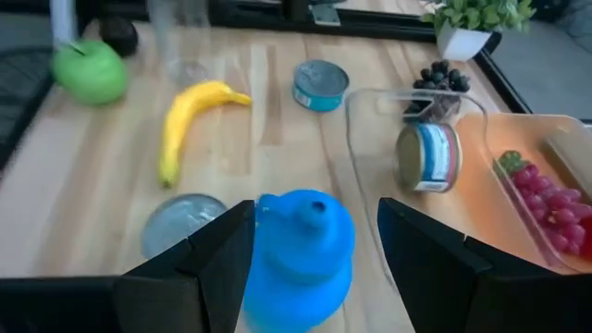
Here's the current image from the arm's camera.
Which sideways direction is away from the banana at (208, 93) for the gripper, left or right?
Right.
The banana at (208, 93): which way does the tin can at (321, 80) have to move to get there, right or left?
Left.
Is advancing the gripper 0.14 m enough to take its fingertips past the banana at (208, 93)?
No.
robot gripper, reach the tin can at (321, 80): which vertical image direction?
Up.
